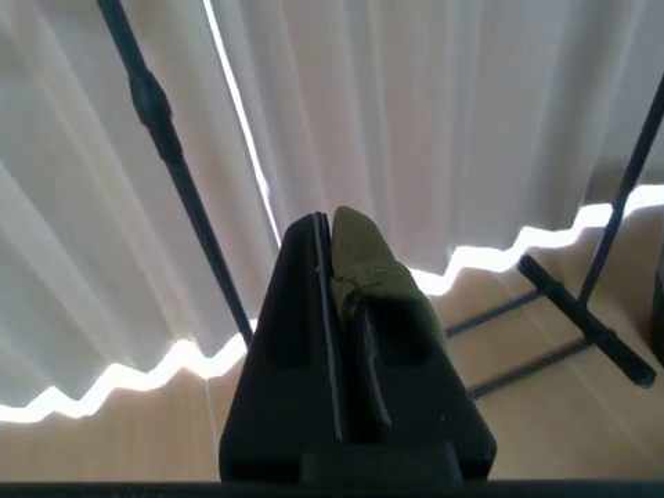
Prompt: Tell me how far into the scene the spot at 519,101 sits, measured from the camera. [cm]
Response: 96 cm

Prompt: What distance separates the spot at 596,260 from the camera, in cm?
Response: 102 cm

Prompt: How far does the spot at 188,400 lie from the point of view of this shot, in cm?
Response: 112 cm

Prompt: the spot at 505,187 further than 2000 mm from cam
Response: no

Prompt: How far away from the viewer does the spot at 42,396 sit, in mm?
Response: 1148 mm

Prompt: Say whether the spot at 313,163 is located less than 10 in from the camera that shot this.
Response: no

